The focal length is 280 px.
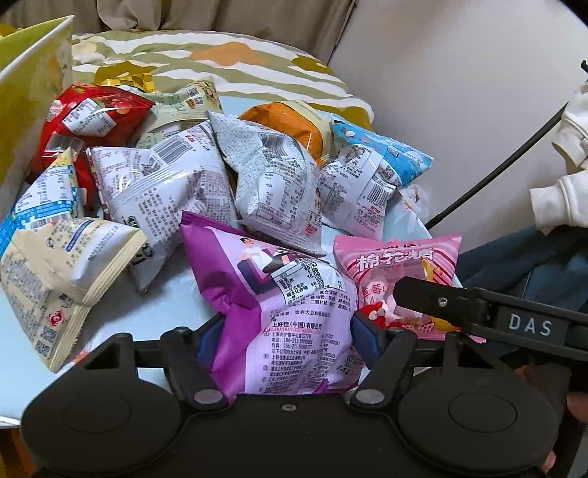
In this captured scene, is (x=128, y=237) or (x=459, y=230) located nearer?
(x=128, y=237)

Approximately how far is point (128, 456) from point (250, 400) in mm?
33

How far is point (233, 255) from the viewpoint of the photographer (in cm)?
12.9

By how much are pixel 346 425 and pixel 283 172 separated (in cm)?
15.6

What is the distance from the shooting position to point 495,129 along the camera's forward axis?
1.813ft

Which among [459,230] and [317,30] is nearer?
[459,230]

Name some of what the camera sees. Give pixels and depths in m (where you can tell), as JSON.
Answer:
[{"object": "purple bag", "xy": [286, 294], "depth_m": 0.125}, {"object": "pink bag", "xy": [390, 264]}, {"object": "pale blue table", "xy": [168, 290], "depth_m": 0.187}]

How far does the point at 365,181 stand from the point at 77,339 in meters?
0.26

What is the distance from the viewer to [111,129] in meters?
0.17

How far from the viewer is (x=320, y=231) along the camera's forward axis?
0.795 feet

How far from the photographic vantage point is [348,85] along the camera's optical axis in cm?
114.0

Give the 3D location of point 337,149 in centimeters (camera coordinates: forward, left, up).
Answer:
(25.8, -4.8, 10.6)

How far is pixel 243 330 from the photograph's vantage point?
0.388 feet

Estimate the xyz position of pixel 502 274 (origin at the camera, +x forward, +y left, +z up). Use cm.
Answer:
(31.3, -31.4, -2.8)

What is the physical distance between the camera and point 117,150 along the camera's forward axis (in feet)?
0.52

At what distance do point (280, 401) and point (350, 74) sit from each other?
4.707ft

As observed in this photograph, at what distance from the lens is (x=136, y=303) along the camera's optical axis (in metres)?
0.17

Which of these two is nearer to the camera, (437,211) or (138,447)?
(138,447)
